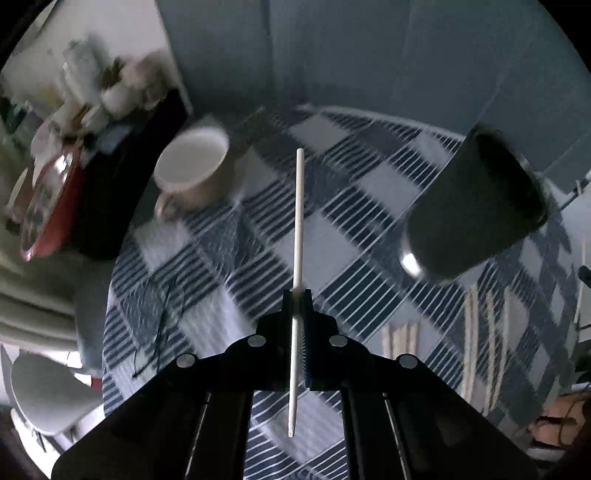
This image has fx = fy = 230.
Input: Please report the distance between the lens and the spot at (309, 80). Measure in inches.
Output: ~12.6 in
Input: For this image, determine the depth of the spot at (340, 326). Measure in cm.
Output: ~23.1 cm
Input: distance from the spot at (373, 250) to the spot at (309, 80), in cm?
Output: ~30.2 cm
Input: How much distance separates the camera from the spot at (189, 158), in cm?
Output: ~25.9 cm
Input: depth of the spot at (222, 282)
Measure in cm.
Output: ~25.0 cm
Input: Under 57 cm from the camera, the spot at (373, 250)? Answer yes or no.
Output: Yes
